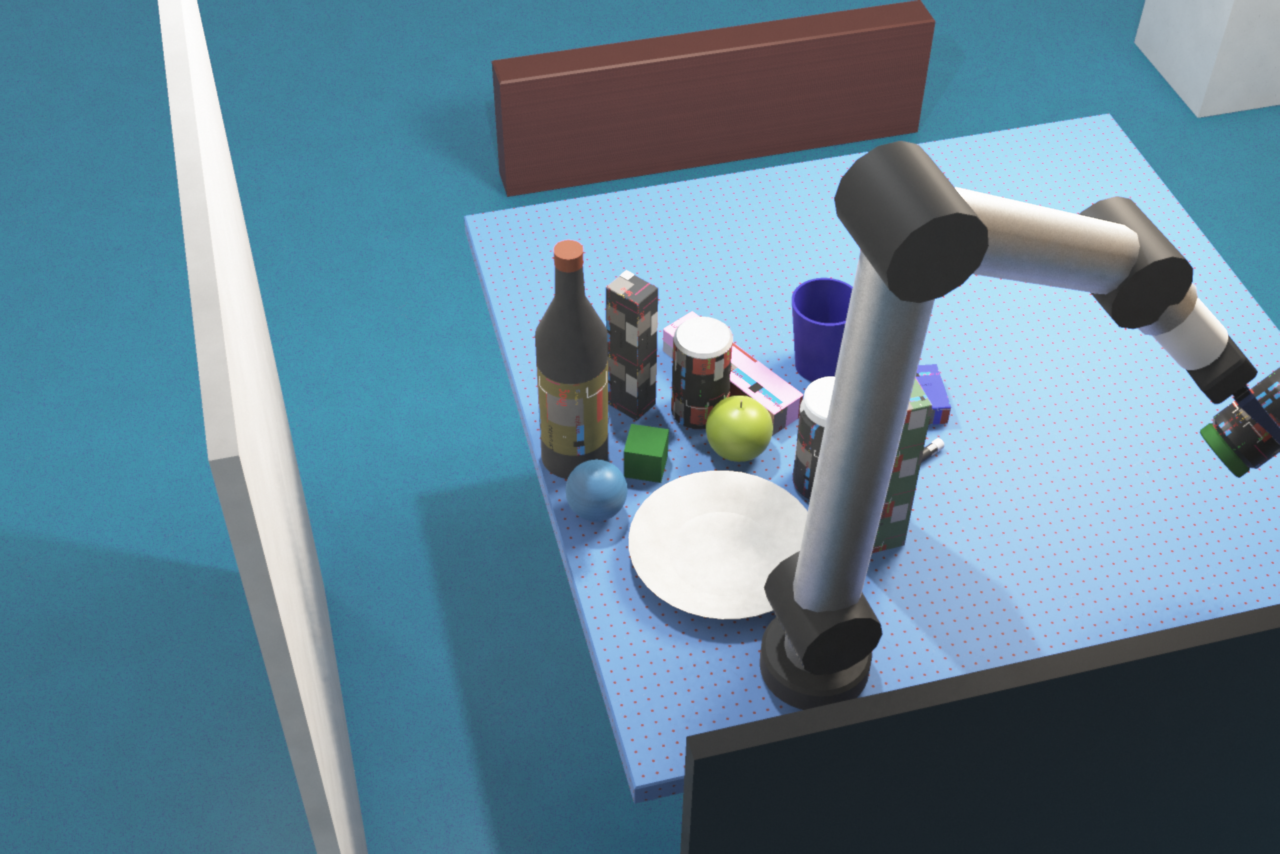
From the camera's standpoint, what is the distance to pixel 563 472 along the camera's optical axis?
5.863 feet

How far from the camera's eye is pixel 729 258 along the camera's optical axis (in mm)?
2054

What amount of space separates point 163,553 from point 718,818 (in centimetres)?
165.5

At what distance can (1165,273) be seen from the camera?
143.6 cm

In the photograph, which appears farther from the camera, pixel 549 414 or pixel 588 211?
pixel 588 211

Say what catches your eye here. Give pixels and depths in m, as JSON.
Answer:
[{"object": "jar", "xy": [1244, 432], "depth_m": 1.573}, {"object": "cup", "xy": [816, 336], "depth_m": 1.836}]

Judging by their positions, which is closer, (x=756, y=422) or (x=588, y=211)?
(x=756, y=422)

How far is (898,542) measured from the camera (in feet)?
5.654

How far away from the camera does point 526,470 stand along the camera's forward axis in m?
2.760

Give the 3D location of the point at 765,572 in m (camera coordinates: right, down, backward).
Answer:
(0.132, 0.153, -1.700)

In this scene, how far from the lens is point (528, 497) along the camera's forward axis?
2.718m

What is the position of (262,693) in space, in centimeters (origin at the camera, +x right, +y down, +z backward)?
(-57.1, 40.3, -244.4)

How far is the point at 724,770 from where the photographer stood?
1.154m

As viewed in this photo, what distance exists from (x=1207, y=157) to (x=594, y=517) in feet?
7.131

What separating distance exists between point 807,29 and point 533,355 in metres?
1.524

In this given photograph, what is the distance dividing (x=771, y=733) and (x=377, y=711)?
138.1cm

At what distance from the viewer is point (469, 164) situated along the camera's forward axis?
3.345 meters

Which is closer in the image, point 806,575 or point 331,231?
point 806,575
